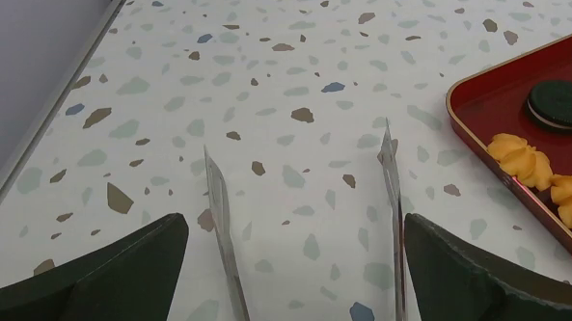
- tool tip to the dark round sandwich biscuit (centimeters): 22.8
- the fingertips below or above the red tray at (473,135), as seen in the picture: below
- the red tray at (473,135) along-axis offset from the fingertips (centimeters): 9.7
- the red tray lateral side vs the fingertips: right
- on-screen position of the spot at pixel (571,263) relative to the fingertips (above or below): below
